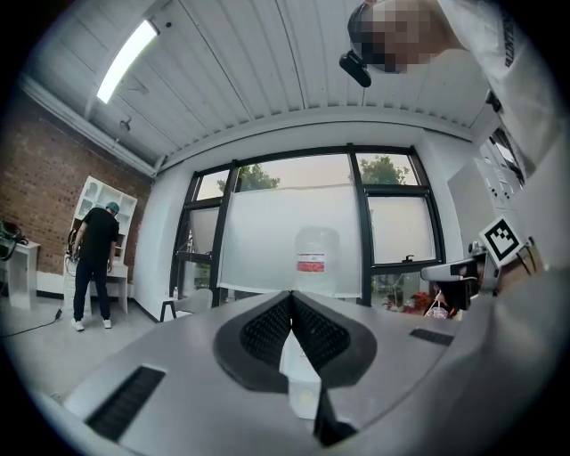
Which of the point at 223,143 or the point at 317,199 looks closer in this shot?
the point at 317,199

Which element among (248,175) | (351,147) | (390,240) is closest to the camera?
(390,240)

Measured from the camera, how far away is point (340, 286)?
1164mm

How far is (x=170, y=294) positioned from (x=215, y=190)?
5.897 feet

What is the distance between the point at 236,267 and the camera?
1.491 m

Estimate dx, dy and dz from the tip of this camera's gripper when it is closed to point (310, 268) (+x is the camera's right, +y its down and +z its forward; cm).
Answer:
(11.5, 16.9, 58.1)

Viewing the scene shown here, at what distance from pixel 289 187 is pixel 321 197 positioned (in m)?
0.406

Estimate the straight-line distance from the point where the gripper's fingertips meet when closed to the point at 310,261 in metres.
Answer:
0.614

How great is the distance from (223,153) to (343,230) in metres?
1.968

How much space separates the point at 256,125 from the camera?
57.15 inches

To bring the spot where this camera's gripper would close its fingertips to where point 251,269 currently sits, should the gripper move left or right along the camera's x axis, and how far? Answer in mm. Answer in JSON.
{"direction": "left", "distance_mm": 408}

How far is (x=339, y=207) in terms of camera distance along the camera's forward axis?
4.479 feet

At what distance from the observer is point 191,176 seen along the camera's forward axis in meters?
2.034

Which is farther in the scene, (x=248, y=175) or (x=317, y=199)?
(x=248, y=175)

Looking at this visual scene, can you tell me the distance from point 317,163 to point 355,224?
90.8cm

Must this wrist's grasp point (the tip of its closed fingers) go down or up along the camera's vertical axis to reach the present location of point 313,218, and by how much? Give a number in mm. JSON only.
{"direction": "up", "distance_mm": 140}

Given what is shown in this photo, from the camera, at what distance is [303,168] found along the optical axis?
1.630m

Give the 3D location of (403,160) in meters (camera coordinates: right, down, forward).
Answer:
(1.515, -0.867, 1.330)

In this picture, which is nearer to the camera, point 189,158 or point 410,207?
point 410,207

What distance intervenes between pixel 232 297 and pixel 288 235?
1.064 metres

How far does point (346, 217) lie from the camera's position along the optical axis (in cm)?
131.6

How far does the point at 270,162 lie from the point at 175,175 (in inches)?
67.61

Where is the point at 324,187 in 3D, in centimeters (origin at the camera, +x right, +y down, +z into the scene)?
(42.4, -44.8, 146.5)

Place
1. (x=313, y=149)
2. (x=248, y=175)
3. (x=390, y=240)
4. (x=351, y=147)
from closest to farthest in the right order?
(x=390, y=240) → (x=351, y=147) → (x=313, y=149) → (x=248, y=175)

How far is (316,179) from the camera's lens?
1.538 meters

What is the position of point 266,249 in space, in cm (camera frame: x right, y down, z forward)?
(-22.6, 25.4, 145.2)

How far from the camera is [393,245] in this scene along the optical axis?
1111mm
